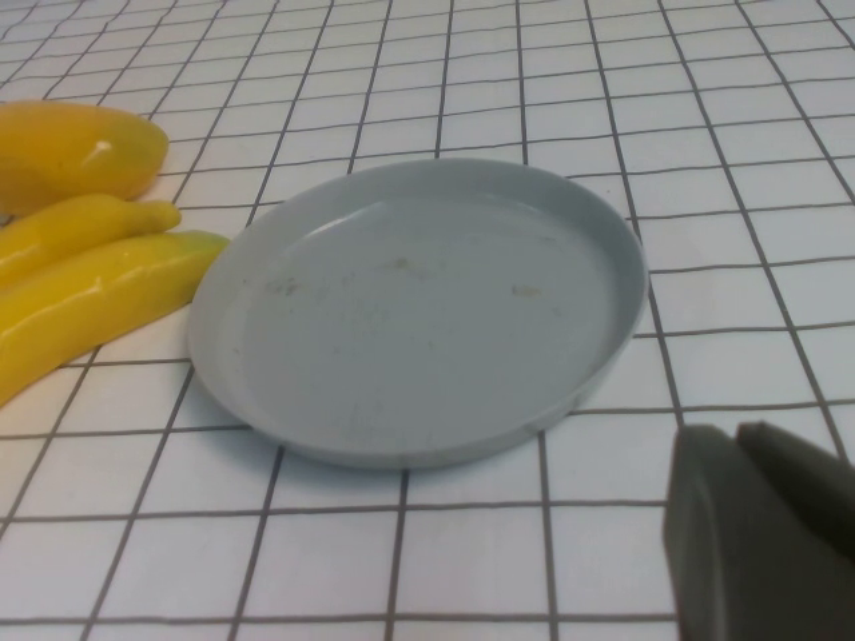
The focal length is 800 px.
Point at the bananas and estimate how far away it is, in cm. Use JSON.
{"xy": [94, 301], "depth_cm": 33.7}
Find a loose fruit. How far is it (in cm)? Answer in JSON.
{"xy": [67, 152], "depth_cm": 41.3}
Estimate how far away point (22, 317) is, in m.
0.328
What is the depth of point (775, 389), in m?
0.290
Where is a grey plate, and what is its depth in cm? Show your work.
Location: (416, 307)
Edges: (190, 313), (643, 313)
Size in pixels = 643 - 190 = 453 px
Physical size: about 18.3 cm
Distance = focal length * physical size / size in pixels = 800 * 18.3 / 453 = 32.3 cm
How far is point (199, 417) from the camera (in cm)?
31.3
